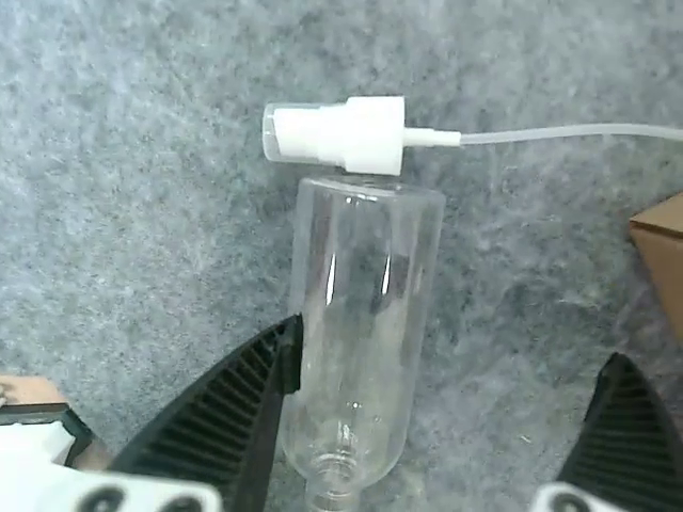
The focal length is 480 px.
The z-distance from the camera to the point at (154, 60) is 151 mm.
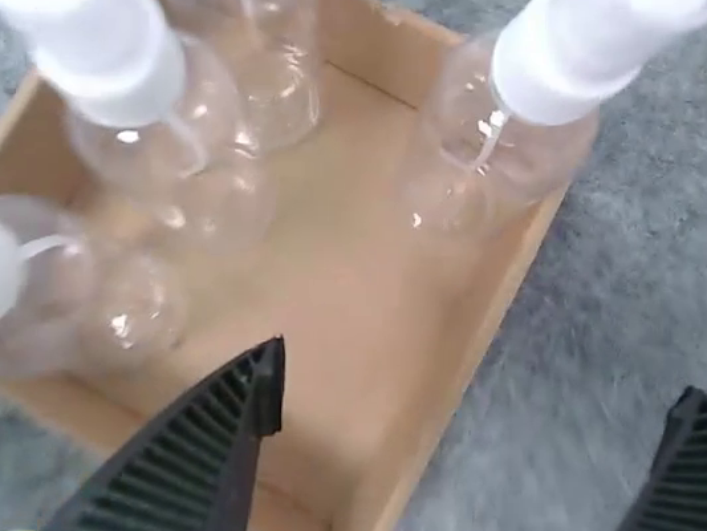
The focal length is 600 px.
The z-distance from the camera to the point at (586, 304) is 228 mm.
